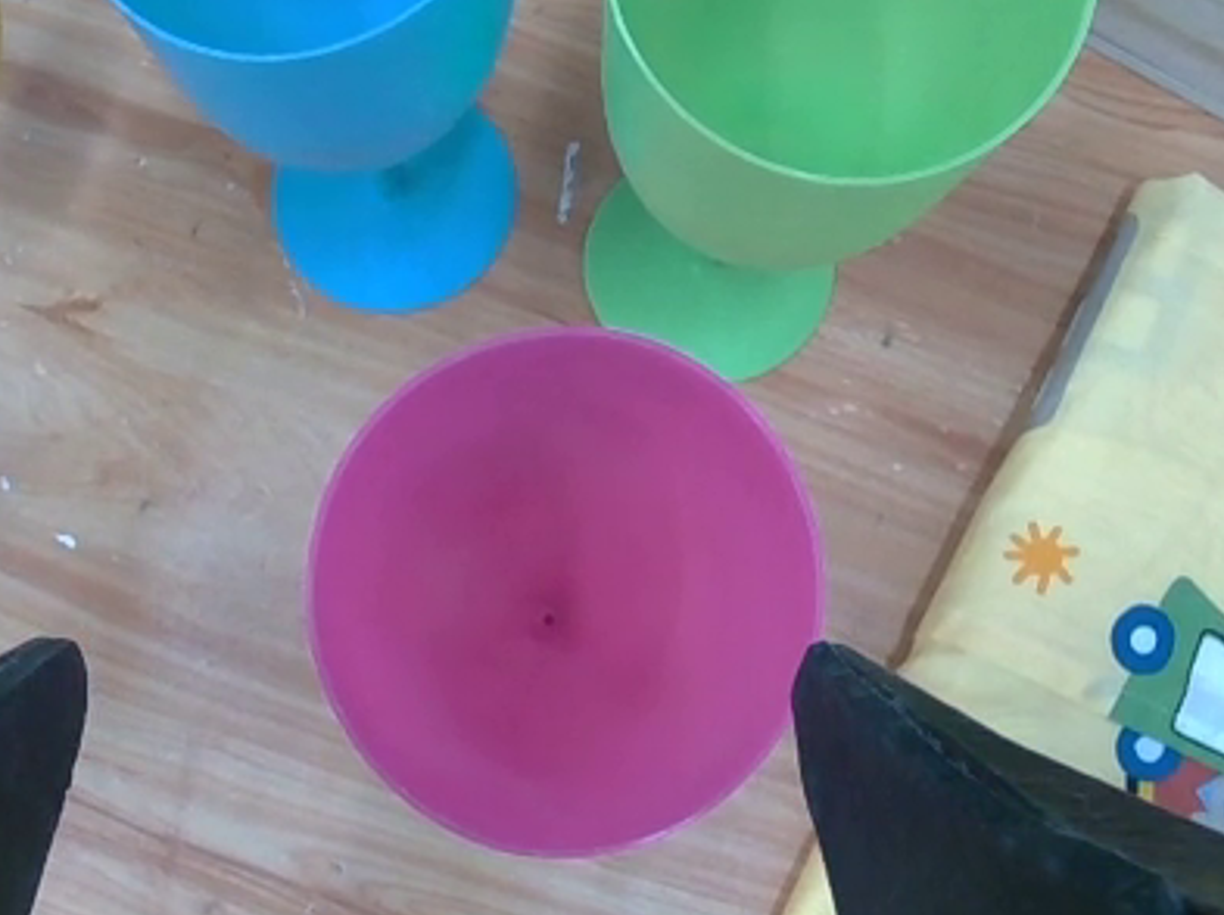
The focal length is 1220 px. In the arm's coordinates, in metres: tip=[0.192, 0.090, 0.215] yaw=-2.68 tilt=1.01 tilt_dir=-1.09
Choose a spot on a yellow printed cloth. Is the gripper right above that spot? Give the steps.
Yellow printed cloth: pixel (1219, 586)
Spot straight below the gripper: (469, 682)
Error right in the image ≈ 0.204 m
Error up in the image ≈ 0.027 m
Image right, in the arm's axes = (cos(yaw), sin(yaw)) = (cos(-2.68), sin(-2.68)) = (-0.895, -0.445)
Image up, in the arm's axes = (-sin(yaw), cos(yaw)) = (0.445, -0.895)
Move = error right × image right + error up × image up = 0.204 × (-0.895, -0.445) + 0.027 × (0.445, -0.895) = (-0.171, -0.115) m
New position = tip + move = (0.192, 0.090) + (-0.171, -0.115) = (0.021, -0.025) m
Length of the move = √((-0.171)² + (-0.115)²) = 0.206 m
Lined up (within 0.02 m)? 0.206 ≥ 0.02, so no
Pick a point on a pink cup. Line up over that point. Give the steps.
Pink cup: pixel (568, 574)
Spot straight below the gripper: (469, 682)
Error right in the image ≈ 0.022 m
Error up in the image ≈ 0.026 m
Image right, in the arm's axes = (cos(yaw), sin(yaw)) = (cos(-2.68), sin(-2.68)) = (-0.895, -0.445)
Image up, in the arm's axes = (-sin(yaw), cos(yaw)) = (0.445, -0.895)
Move = error right × image right + error up × image up = 0.022 × (-0.895, -0.445) + 0.026 × (0.445, -0.895) = (-0.008, -0.033) m
New position = tip + move = (0.192, 0.090) + (-0.008, -0.033) = (0.184, 0.057) m
Length of the move = √((-0.008)² + (-0.033)²) = 0.034 m
Lined up before moving (within 0.02 m)? 0.034 ≥ 0.02, so no
